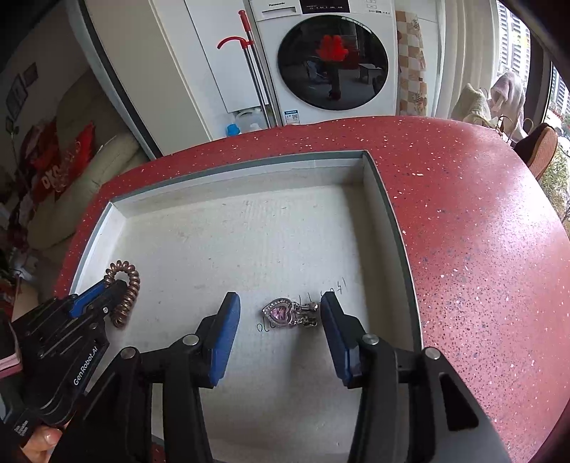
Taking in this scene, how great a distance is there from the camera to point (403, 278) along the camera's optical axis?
103 millimetres

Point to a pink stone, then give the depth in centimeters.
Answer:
[281,313], 13.0 centimeters

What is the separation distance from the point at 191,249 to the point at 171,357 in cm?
12.5

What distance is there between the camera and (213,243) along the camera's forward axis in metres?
0.18

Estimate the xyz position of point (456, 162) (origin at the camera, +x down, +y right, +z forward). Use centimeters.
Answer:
(-9.2, 20.3, 17.6)

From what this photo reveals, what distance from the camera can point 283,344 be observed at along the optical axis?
0.403 feet

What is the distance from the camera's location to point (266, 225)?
17.6 cm

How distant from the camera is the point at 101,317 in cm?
11.6

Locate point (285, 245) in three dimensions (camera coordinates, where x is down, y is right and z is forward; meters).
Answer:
(0.002, 0.005, 0.162)

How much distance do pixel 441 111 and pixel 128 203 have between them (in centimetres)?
118.5

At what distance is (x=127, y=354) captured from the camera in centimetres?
6.1

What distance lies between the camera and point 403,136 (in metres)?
0.21

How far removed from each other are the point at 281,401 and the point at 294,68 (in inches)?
42.10

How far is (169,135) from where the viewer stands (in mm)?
762

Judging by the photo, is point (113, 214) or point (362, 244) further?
point (113, 214)

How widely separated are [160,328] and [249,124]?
1.06 meters

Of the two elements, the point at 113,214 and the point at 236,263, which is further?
the point at 113,214

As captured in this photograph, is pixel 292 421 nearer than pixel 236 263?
Yes
